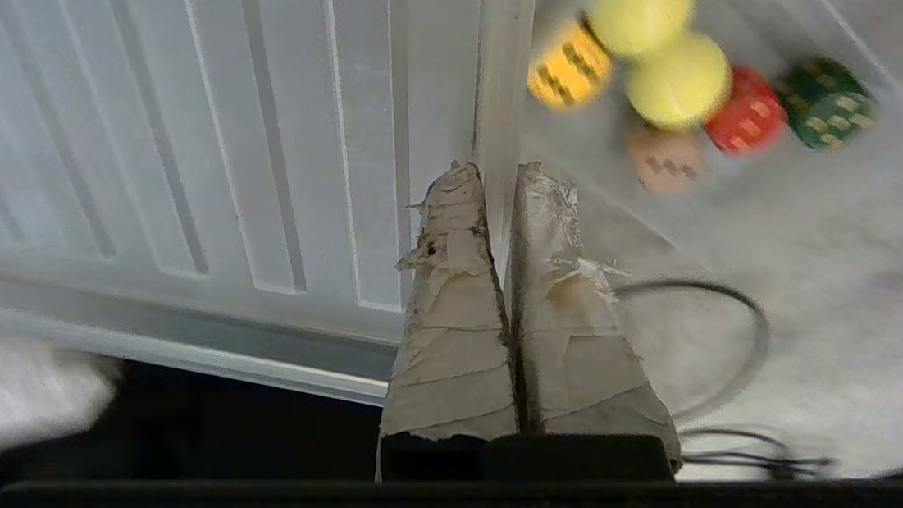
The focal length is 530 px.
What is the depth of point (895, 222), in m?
0.490
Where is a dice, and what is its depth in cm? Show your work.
Position in the image: (745, 127)
Opposite edges: (731, 155), (767, 82)
Size in pixels = sqrt((767 - 731)**2 + (155 - 82)**2) = 81 px
True size ~ 5.7 cm
Depth = focal length * true size / size in pixels = 530 * 5.7 / 81 = 37.3 cm
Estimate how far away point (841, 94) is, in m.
0.367
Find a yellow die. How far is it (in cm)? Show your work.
Position in the image: (570, 71)
Opposite edges: (540, 101), (598, 45)
Size in pixels = sqrt((598 - 540)**2 + (101 - 45)**2) = 81 px
True size ~ 5.0 cm
Depth = focal length * true size / size in pixels = 530 * 5.0 / 81 = 32.7 cm
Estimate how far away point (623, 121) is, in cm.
41.6
